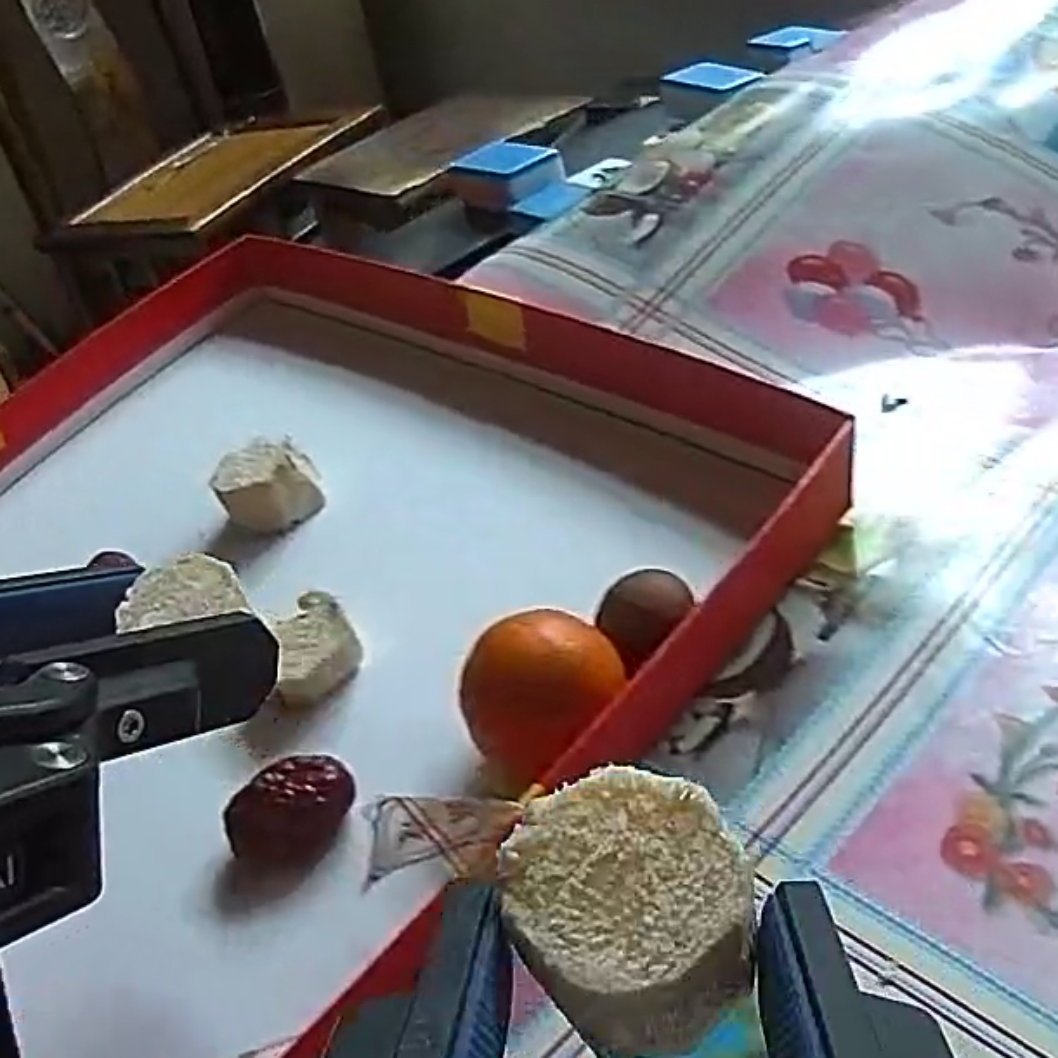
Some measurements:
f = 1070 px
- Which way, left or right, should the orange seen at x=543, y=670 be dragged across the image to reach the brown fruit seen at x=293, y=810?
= left
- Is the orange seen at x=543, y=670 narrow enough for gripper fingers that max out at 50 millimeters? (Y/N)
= Y
